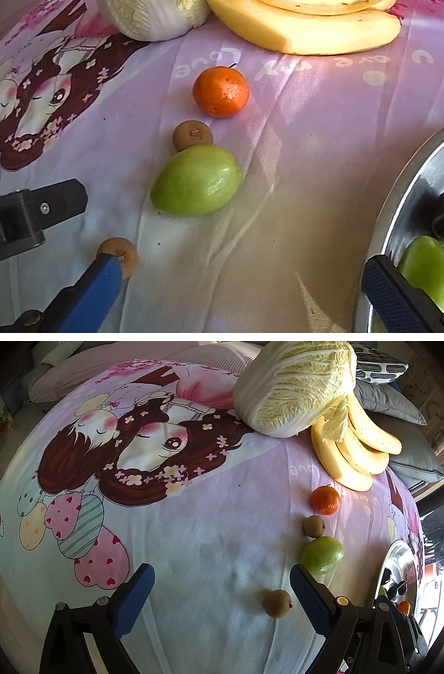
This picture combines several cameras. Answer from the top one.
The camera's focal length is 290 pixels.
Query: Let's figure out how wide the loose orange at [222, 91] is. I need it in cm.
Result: around 3.7 centimetres
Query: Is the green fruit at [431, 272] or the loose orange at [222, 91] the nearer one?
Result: the green fruit
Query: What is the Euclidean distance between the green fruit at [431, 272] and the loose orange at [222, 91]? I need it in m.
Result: around 0.158 metres
